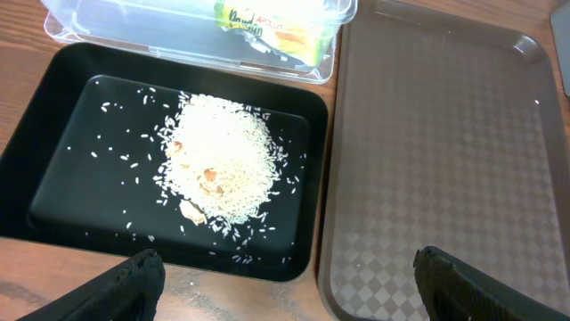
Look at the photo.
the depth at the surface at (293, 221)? 29.5cm
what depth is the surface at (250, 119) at 32.3cm
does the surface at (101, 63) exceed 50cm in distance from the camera no
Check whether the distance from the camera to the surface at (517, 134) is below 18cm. no
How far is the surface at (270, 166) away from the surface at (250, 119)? 5.8cm
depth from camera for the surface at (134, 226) 27.2cm
